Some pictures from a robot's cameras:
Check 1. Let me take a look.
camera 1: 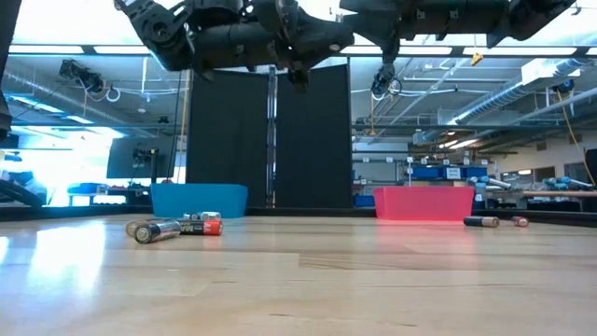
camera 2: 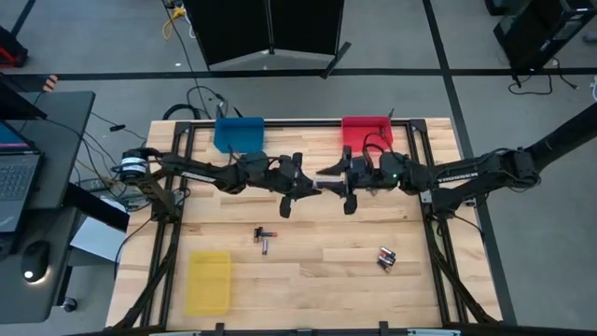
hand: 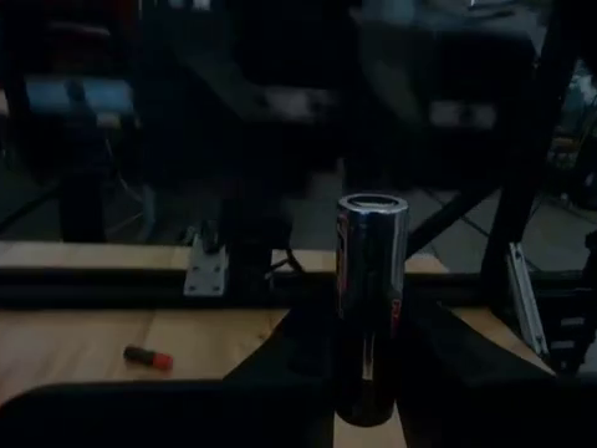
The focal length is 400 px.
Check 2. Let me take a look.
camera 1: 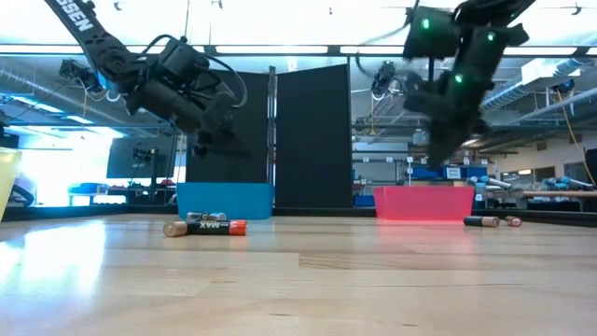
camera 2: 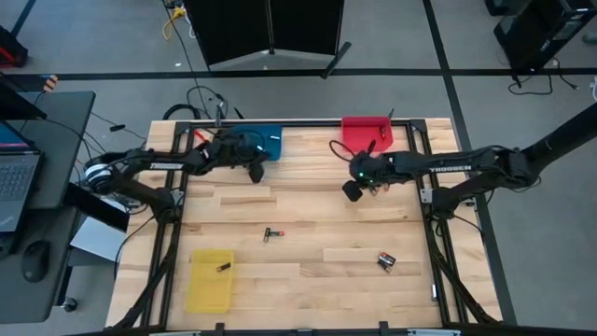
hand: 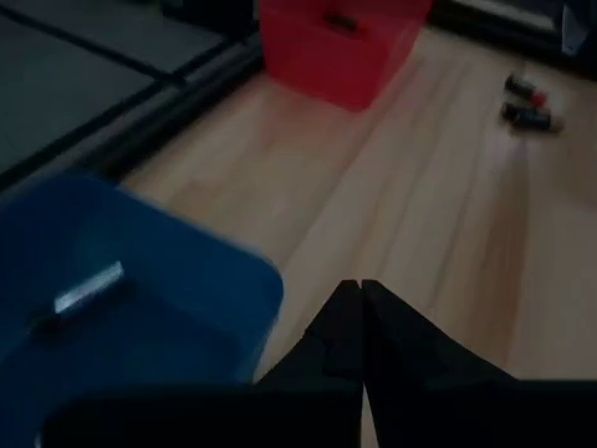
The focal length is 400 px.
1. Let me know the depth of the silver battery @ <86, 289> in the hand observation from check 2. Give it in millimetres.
221 mm
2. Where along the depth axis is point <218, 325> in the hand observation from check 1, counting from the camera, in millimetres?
496 mm
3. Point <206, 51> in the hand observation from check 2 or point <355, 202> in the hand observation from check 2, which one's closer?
point <355, 202> in the hand observation from check 2
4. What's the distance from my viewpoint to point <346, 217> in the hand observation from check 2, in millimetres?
286 mm
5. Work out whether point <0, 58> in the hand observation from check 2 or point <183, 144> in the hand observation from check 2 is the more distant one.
point <0, 58> in the hand observation from check 2
